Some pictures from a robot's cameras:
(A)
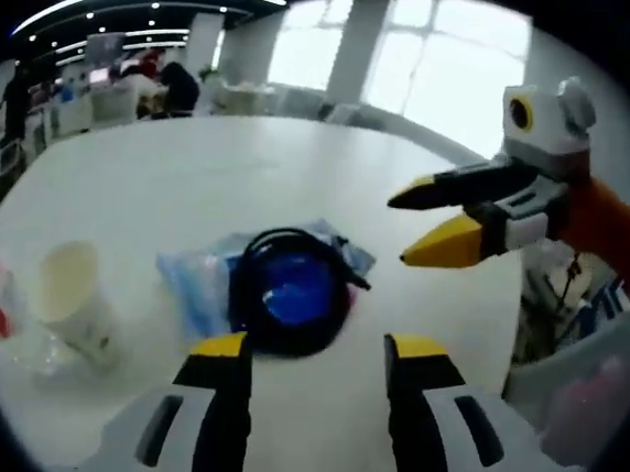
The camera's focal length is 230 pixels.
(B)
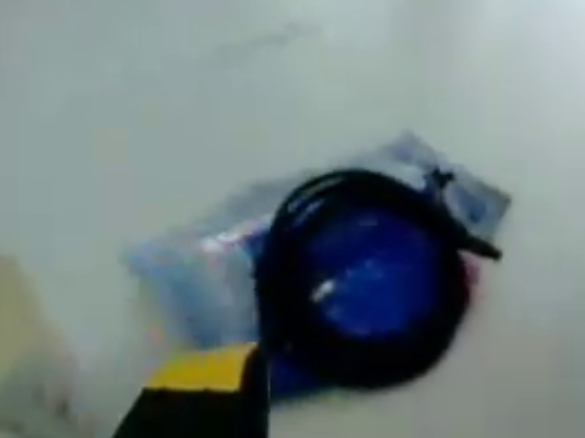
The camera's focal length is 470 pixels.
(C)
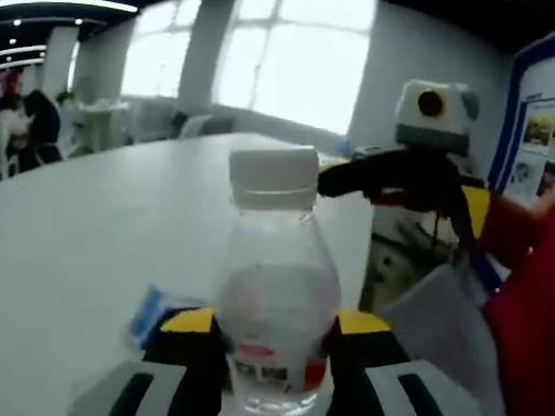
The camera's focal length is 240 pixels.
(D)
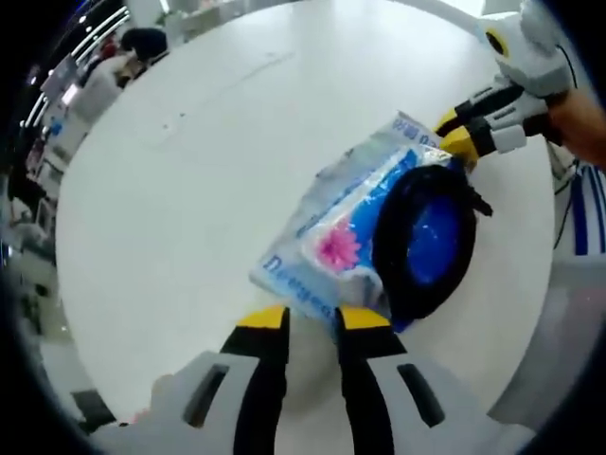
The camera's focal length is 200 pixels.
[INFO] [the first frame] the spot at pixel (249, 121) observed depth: 0.872 meters
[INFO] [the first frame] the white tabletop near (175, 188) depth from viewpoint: 0.330 meters
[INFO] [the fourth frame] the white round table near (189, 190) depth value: 0.187 meters
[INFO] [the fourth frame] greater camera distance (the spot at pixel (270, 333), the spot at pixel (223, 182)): the spot at pixel (223, 182)
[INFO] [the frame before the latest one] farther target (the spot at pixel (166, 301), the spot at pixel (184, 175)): the spot at pixel (184, 175)
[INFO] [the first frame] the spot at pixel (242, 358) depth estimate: 0.081 meters
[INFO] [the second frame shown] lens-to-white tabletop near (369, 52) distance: 0.472 meters
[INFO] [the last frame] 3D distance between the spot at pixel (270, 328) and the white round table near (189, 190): 0.174 meters
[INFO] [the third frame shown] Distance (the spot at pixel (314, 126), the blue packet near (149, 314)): 2.417 meters
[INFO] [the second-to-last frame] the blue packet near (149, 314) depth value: 0.274 meters
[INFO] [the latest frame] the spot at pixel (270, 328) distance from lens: 0.084 meters
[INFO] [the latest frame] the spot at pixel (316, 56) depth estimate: 0.265 meters
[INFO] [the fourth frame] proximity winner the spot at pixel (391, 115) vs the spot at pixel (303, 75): the spot at pixel (391, 115)
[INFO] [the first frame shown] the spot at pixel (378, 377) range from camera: 0.171 meters
